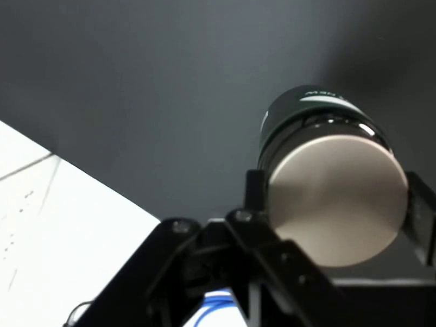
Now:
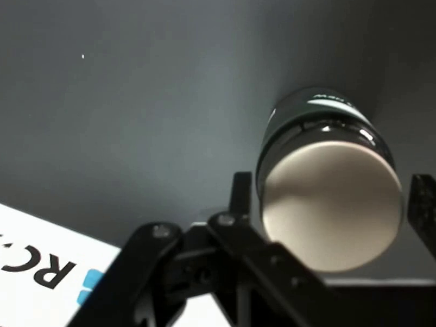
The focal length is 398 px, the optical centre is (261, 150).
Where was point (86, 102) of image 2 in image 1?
out of view
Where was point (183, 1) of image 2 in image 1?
out of view
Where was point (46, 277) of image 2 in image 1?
out of view
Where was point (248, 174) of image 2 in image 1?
on the gripper
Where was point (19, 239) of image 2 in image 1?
out of view
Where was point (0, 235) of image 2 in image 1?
out of view
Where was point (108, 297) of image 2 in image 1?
on the gripper
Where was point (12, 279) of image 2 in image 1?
out of view
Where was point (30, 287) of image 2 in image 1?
out of view
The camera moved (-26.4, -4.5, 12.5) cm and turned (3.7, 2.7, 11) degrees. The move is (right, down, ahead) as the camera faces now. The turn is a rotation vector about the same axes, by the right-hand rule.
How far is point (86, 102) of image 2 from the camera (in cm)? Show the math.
In image 1: out of view, so can't triangulate
Depth by eye ≈ 26.7 cm
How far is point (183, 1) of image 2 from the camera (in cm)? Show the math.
In image 1: out of view, so can't triangulate
Depth by eye ≈ 24.3 cm
